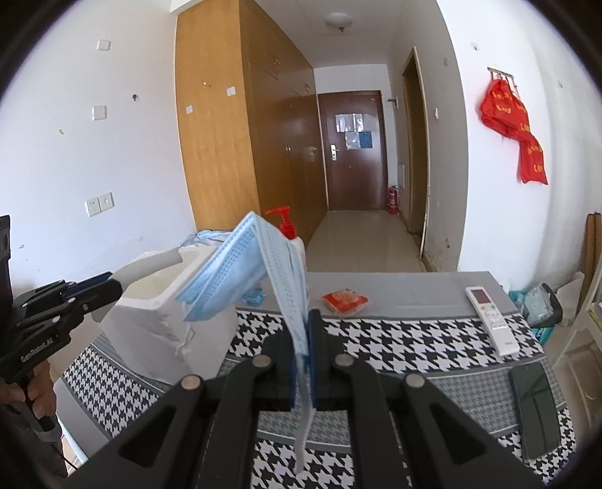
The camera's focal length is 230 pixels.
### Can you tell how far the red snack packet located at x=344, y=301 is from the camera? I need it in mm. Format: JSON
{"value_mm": 408}

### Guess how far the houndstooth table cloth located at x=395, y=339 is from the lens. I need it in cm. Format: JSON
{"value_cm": 33.4}

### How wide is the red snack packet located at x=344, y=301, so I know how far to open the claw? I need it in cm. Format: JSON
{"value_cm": 7.0}

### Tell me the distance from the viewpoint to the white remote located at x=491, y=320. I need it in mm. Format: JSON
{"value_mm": 289}

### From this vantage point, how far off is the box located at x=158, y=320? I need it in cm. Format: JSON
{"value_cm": 21.0}

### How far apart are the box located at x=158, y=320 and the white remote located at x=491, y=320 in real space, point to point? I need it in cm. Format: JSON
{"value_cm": 49.6}

